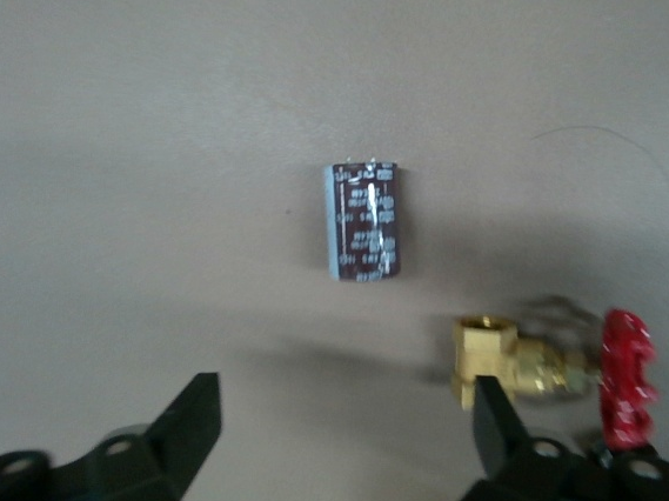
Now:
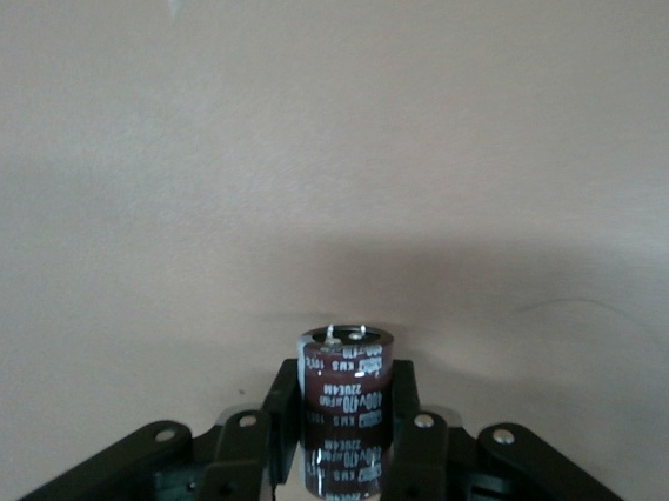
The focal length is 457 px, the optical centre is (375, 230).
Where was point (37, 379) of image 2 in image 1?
[114, 202]
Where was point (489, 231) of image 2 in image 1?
[514, 64]
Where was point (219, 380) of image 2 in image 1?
[270, 202]
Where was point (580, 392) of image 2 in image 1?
[593, 213]
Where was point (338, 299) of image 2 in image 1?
[375, 128]
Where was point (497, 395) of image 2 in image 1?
[518, 215]
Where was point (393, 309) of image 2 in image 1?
[425, 138]
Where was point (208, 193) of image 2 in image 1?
[259, 33]
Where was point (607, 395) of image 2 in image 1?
[618, 216]
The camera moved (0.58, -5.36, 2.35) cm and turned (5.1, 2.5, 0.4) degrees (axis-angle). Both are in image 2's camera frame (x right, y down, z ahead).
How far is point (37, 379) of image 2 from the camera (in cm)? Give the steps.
Match in image 1: (114, 202)
Lens distortion: small
With the camera's turn undone = (114, 202) rotated by (-5.1, -2.5, -0.4) degrees = (87, 244)
Parallax in y = 244 − 379 = -135 px
Pixels from centre = 244 − 230 = 14 px
Depth = (focal length × move down − pixels from centre × move ahead) ÷ parallax = (457 × (-5.36) − 14 × 2.35) ÷ (-135) = (-2449.52 − 32.9) ÷ (-135) = -2482.42 ÷ (-135) = 18.4 cm
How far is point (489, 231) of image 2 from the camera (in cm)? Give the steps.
Match in image 1: (514, 64)
Lens distortion: small
With the camera's turn undone = (514, 64) rotated by (-5.1, -2.5, -0.4) degrees = (488, 110)
Parallax in y = 110 − 231 = -121 px
Pixels from centre = 110 − 230 = -120 px
Depth = (focal length × move down − pixels from centre × move ahead) ÷ parallax = (457 × (-5.36) − (-120) × 2.35) ÷ (-121) = (-2449.52 − (-282)) ÷ (-121) = -2167.52 ÷ (-121) = 17.9 cm
